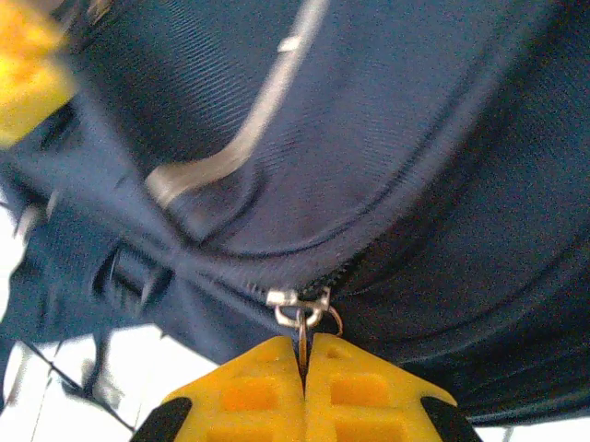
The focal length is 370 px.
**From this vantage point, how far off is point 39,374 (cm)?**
29.8 cm

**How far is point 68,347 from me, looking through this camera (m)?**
0.284 m

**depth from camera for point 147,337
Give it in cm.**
24.9 cm

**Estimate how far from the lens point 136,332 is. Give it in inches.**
10.0 in

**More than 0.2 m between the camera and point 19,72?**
no

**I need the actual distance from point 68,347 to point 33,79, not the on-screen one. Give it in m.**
0.241 m

